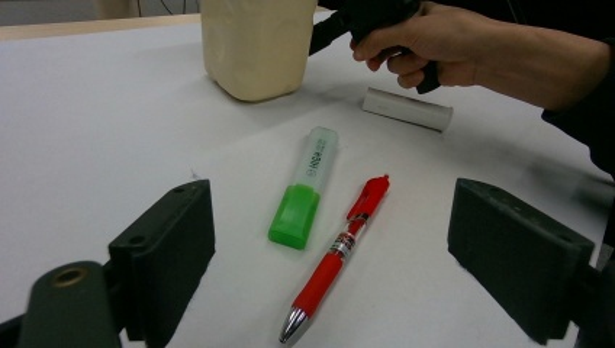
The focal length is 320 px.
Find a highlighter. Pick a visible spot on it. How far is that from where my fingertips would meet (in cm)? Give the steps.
Where the fingertips would meet: pixel (334, 195), depth ≈ 11.4 cm
Highlighter: pixel (293, 219), depth ≈ 19.4 cm
Ahead = object depth - fingertip depth = 19.4 - 11.4 = 8.0 cm
Right of the fingertips ≈ -1.8 cm
Down from the fingertips ≈ 2.0 cm
Total distance = sqrt(ahead^2 + right^2 + down^2) = sqrt(8.0^2 + (-1.8)^2 + 2.0^2) = 8.4 cm
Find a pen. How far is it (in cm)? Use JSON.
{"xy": [311, 296], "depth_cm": 16.2}
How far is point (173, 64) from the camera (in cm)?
33.8
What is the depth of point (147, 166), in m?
0.220
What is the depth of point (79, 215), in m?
0.181
